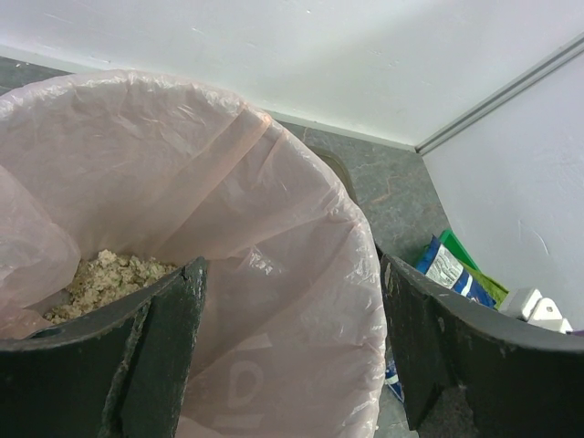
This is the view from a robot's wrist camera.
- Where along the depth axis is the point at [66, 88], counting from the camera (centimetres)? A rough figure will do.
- Roughly 17 cm.
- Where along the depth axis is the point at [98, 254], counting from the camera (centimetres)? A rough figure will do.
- Roughly 38 cm.
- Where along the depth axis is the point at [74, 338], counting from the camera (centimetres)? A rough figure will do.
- Roughly 7 cm.
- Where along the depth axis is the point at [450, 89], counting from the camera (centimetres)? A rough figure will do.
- Roughly 81 cm.
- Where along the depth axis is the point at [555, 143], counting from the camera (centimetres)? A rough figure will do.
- Roughly 79 cm.
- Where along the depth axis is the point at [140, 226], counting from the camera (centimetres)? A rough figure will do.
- Roughly 35 cm.
